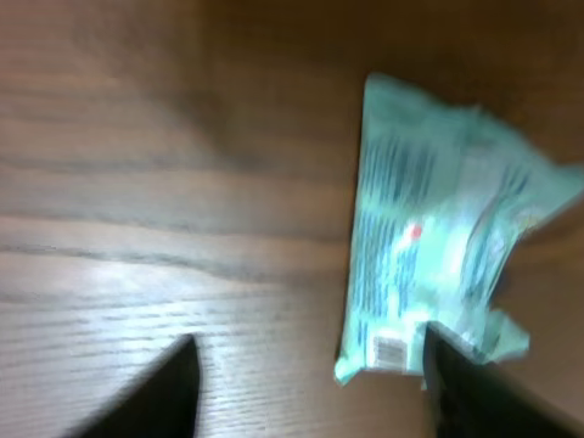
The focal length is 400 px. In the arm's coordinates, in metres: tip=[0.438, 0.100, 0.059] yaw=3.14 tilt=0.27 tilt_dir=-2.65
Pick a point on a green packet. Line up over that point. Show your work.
Green packet: at (459, 187)
Where the gripper would land: (261, 256)
Error right in the image ≈ 0.081 m
Error up in the image ≈ 0.025 m
Image right, in the arm's axes = (cos(yaw), sin(yaw)) = (cos(3.14), sin(3.14)) = (-1.000, 0.002)
Image up, in the arm's axes = (-sin(yaw), cos(yaw)) = (-0.002, -1.000)
Move = error right × image right + error up × image up = 0.081 × (-1.000, 0.002) + 0.025 × (-0.002, -1.000) = (-0.081, -0.025) m
New position = tip + move = (0.438, 0.100) + (-0.081, -0.025) = (0.357, 0.075) m
Length of the move = √((-0.081)² + (-0.025)²) = 0.085 m
Lined up to begin with (within 0.02 m)? 0.085 ≥ 0.02, so no
